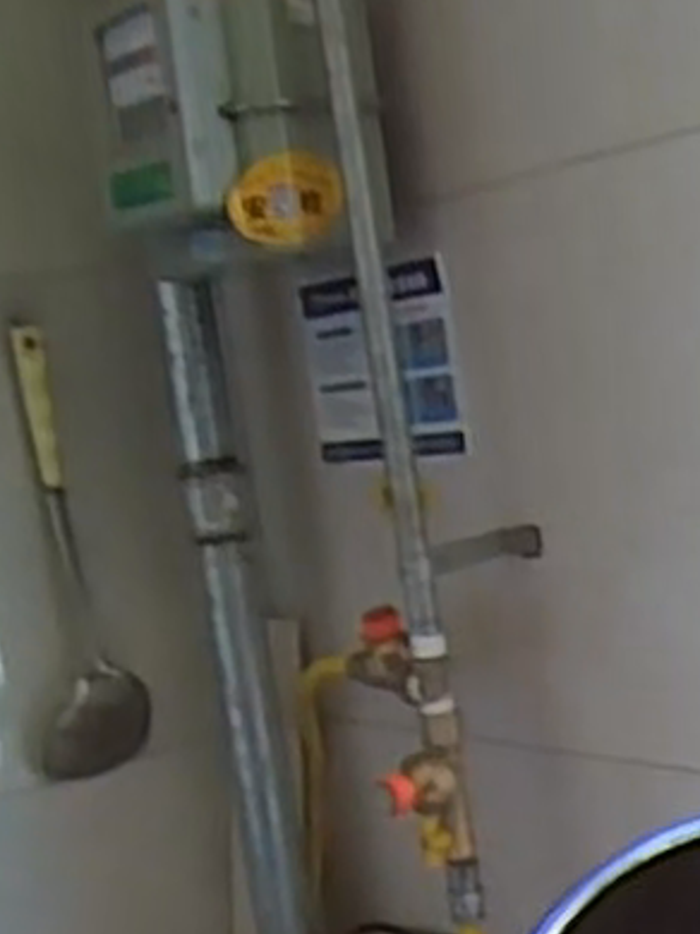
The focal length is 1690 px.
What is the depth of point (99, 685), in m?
1.288
